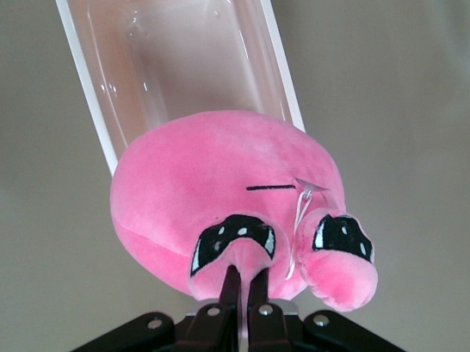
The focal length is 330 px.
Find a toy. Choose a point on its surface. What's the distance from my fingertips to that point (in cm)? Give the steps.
Where the fingertips would meet: at (247, 284), depth ≈ 16.4 cm
Toy: at (217, 189), depth ≈ 22.3 cm
Ahead = object depth − fingertip depth = 22.3 − 16.4 = 5.9 cm
Right of the fingertips ≈ -2.4 cm
Down from the fingertips ≈ -4.2 cm
Distance = √(ahead² + right² + down²) = √(5.9² + (-2.4)² + (-4.2)²) = 7.6 cm
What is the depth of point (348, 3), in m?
0.549
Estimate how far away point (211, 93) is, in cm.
54.0
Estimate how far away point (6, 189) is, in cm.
51.8
